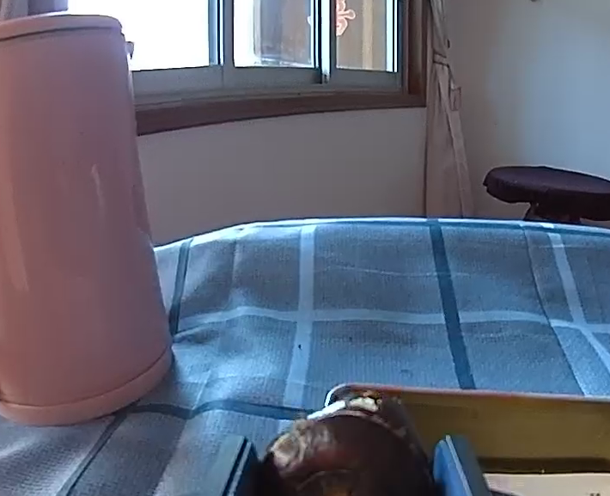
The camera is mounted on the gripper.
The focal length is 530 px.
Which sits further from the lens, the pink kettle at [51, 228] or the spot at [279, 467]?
the pink kettle at [51, 228]
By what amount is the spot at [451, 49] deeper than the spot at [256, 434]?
223.2 centimeters
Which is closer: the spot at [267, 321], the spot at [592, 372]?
the spot at [592, 372]
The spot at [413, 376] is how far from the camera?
31.3 centimeters
